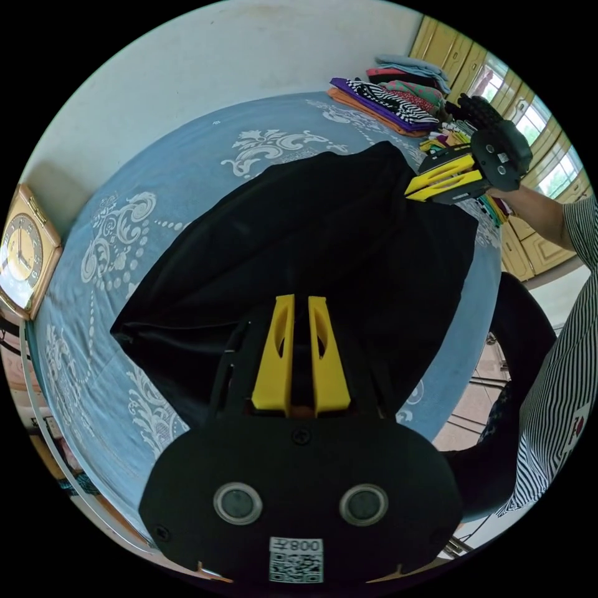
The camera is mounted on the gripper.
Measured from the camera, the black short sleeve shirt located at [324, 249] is 29.2 cm away.
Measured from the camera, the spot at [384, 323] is 27.6 cm away.
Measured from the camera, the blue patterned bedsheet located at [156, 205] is 31.1 cm away.
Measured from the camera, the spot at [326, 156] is 34.8 cm away.
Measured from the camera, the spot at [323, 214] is 30.7 cm away.
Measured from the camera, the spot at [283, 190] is 30.8 cm away.
